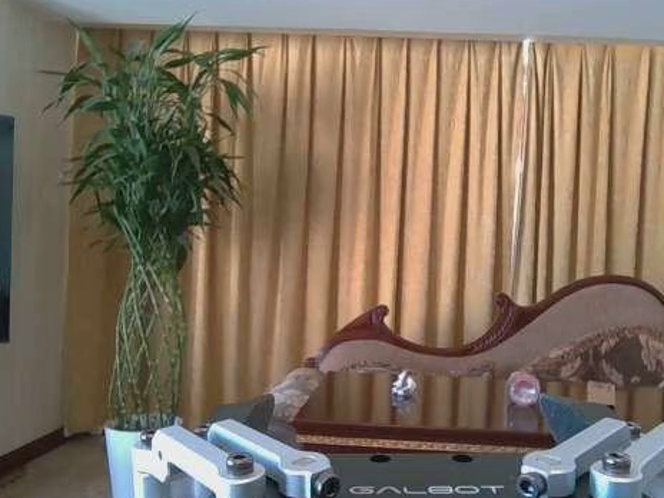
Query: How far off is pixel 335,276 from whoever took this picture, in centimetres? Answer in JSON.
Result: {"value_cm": 320.2}
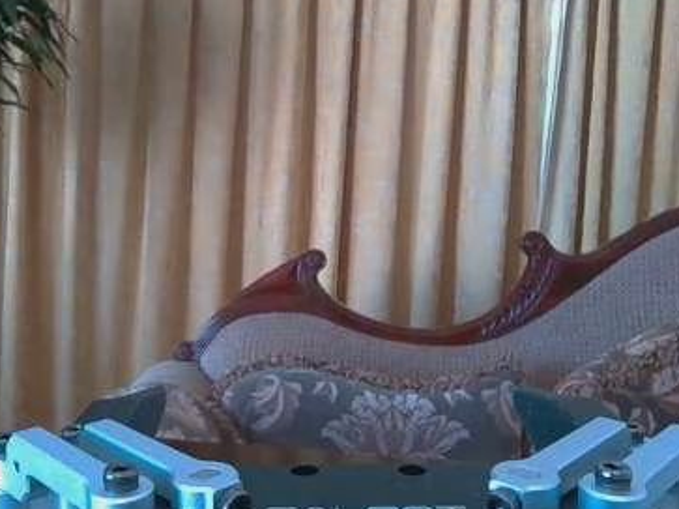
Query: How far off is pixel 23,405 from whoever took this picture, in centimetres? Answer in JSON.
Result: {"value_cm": 246.4}
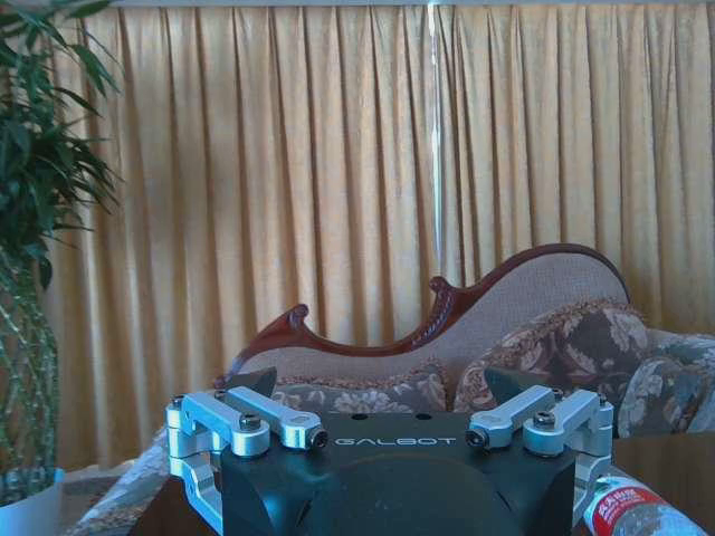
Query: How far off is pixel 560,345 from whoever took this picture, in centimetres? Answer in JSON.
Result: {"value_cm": 151.0}
